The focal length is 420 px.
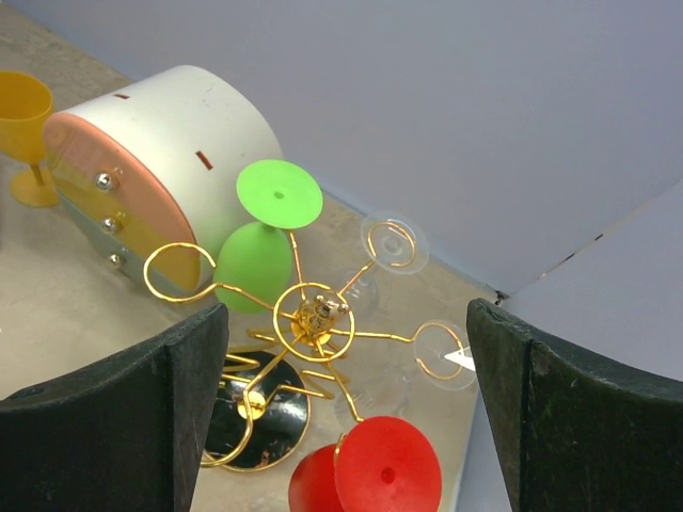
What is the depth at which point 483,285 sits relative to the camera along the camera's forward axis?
837mm

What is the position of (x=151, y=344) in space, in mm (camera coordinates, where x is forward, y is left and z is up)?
(105, 50, -21)

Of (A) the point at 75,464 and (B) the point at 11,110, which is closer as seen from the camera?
(A) the point at 75,464

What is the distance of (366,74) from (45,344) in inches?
22.42

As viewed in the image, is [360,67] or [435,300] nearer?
[360,67]

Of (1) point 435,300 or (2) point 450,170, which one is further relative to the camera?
(1) point 435,300

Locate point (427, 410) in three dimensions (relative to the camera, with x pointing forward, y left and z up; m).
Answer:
(0.648, -0.122, -0.230)

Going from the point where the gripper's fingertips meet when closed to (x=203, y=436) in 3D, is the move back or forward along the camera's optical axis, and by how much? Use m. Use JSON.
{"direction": "back", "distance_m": 0.026}

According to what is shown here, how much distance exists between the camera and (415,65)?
0.60 m

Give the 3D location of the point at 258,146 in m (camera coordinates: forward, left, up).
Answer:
(0.491, 0.106, 0.135)

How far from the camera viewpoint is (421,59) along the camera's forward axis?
58.8 centimetres

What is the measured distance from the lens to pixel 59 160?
0.46m

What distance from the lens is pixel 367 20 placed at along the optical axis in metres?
0.58

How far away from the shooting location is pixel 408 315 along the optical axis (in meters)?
0.73

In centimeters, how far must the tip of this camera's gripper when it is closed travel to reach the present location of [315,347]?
18.7

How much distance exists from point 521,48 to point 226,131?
0.39 metres

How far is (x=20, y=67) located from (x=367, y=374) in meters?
0.78

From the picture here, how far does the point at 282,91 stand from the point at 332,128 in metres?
0.10

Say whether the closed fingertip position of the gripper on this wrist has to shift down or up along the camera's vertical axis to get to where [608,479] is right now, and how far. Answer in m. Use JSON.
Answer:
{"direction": "down", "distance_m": 0.021}

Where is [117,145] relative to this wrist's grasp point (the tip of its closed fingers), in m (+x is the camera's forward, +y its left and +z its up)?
(0.245, 0.218, 0.126)

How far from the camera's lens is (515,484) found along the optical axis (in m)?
0.11

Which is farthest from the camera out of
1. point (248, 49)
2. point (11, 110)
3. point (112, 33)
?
point (112, 33)

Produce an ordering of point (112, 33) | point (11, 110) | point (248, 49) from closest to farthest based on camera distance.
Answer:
point (11, 110)
point (248, 49)
point (112, 33)

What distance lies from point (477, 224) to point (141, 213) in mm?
550

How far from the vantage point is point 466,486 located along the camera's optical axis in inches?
23.98

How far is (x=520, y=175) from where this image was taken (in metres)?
0.66

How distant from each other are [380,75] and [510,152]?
22.9cm
